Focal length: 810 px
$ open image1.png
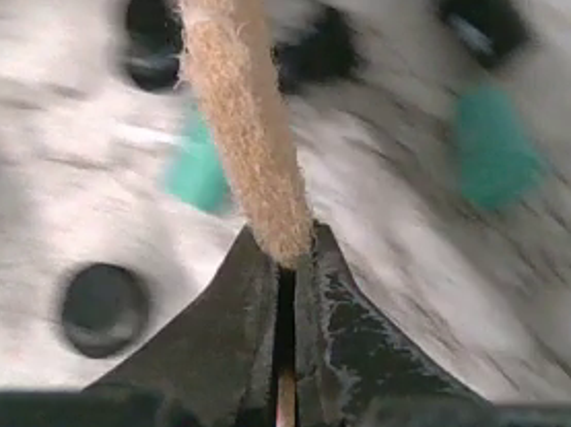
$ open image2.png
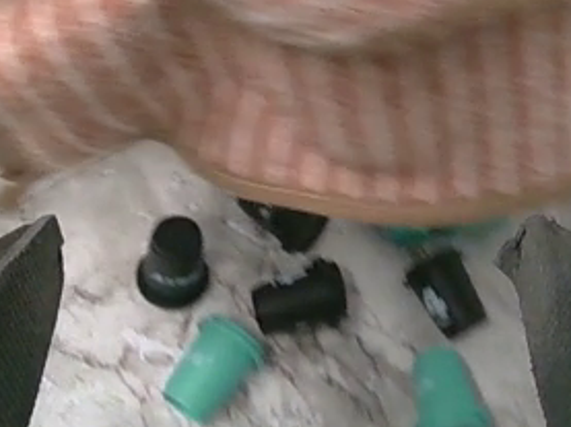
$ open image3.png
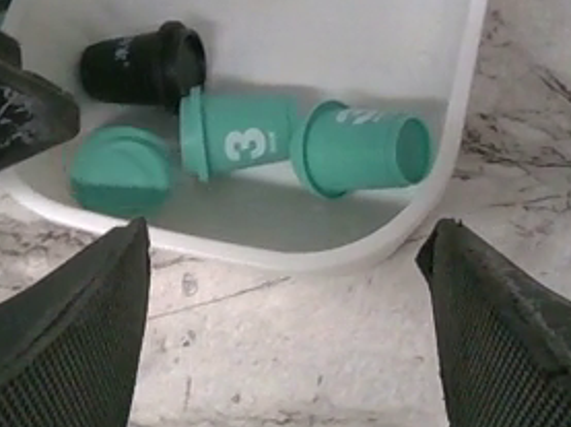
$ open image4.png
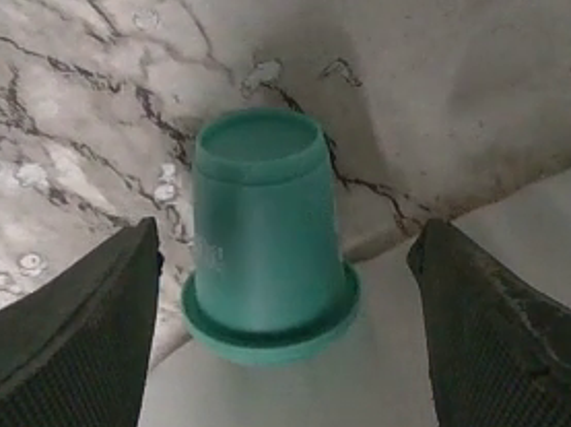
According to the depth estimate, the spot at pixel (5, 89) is 14.7 centimeters from the camera.
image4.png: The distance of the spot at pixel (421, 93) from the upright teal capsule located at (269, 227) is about 4.8 centimeters.
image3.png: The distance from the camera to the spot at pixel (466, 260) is 12.2 centimeters.
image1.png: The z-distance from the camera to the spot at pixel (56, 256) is 33.2 centimeters.
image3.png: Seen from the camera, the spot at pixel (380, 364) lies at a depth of 29.2 centimeters.
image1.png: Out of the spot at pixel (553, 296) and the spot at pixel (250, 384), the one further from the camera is the spot at pixel (553, 296).
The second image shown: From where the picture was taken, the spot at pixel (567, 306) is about 12.3 centimeters away.
